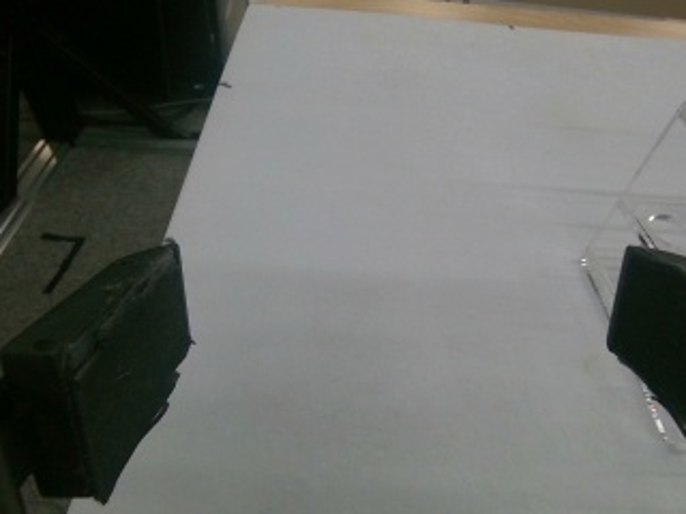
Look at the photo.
<question>The point at column 627, row 157 from the point at column 269, row 493, distance?
A. 16.2 in
B. 9.6 in</question>
<answer>B</answer>
<question>The point at column 406, row 112 from the point at column 380, row 153, distance?
A. 0.8 in
B. 1.7 in</question>
<answer>B</answer>
<question>The point at column 93, row 240 from the point at column 84, row 395, distance?
A. 44.7 in
B. 19.1 in
C. 12.5 in
D. 29.3 in</question>
<answer>A</answer>
<question>Estimate the distance from the camera to the point at column 344, row 268.
A. 7.1 in
B. 4.4 in</question>
<answer>A</answer>
<question>What's the camera's distance to the point at column 406, row 112?
A. 10.2 in
B. 6.6 in</question>
<answer>A</answer>
<question>Looking at this photo, is the point at column 269, row 493 or the point at column 84, row 395 farther from where the picture was taken?
A. the point at column 84, row 395
B. the point at column 269, row 493</question>
<answer>B</answer>
<question>What's the z-distance of the point at column 93, row 240 from the camera?
A. 41.8 in
B. 58.6 in
C. 82.1 in</question>
<answer>A</answer>
<question>I want to know how far the point at column 380, row 153 is from the camera.
A. 19.2 in
B. 9.1 in</question>
<answer>B</answer>
